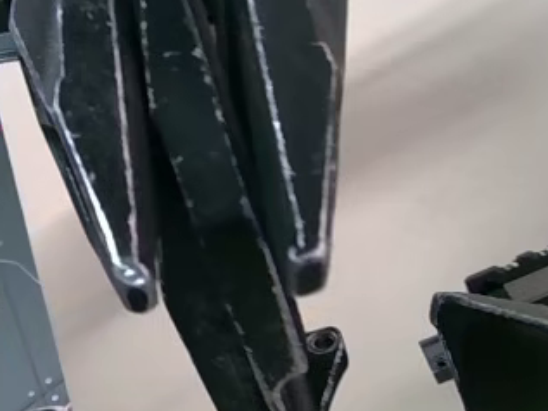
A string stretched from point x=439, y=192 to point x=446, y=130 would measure 0.03 m.
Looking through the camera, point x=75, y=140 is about 0.07 m away.
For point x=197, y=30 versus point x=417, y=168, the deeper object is point x=417, y=168.
